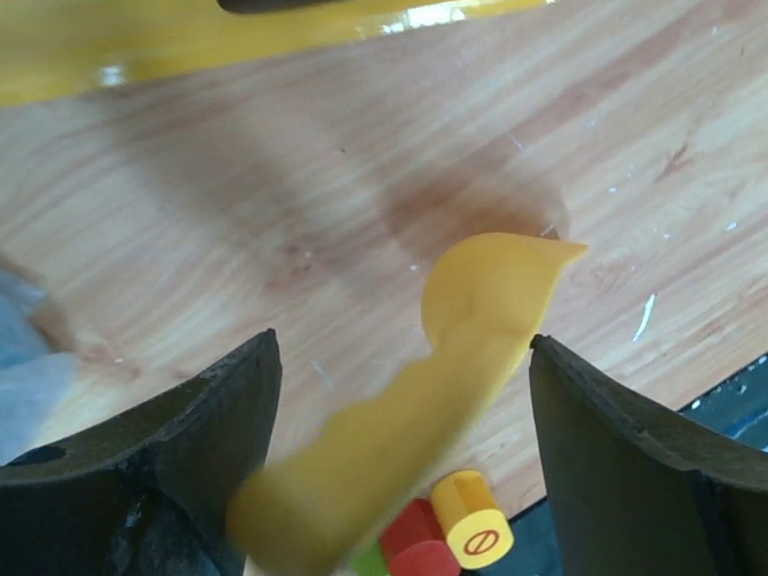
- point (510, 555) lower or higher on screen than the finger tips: lower
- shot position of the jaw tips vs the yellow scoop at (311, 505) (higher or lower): higher
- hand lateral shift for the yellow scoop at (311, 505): left: 1.7 centimeters
